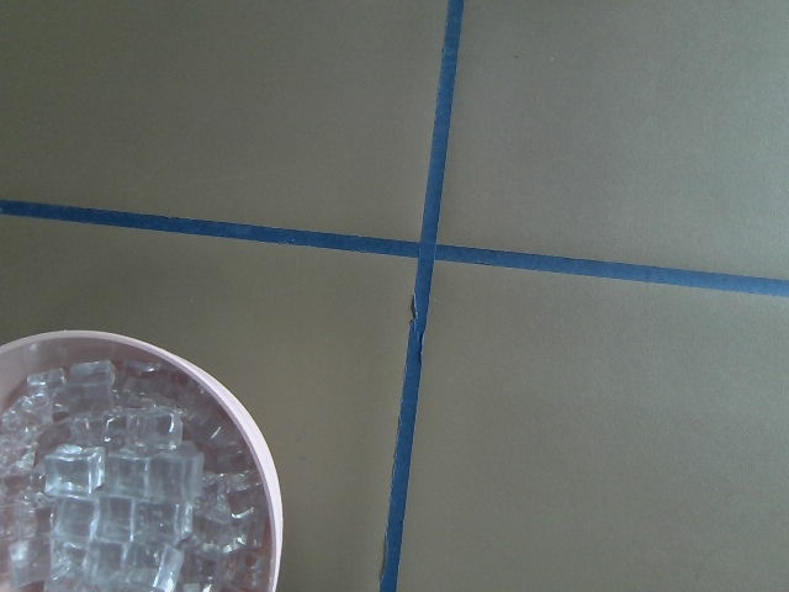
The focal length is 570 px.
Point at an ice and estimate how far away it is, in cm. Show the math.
Pixel: (75, 469)
Edge pixels: (46, 469), (104, 469)
Apparent size = 104 - 46 = 58 px
Real size ~ 3.2 cm
Distance from the camera = focal length * real size / apparent size = 570 * 3.2 / 58 = 31.4 cm
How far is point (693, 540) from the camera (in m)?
0.348
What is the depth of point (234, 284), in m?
0.374
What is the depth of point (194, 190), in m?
0.380
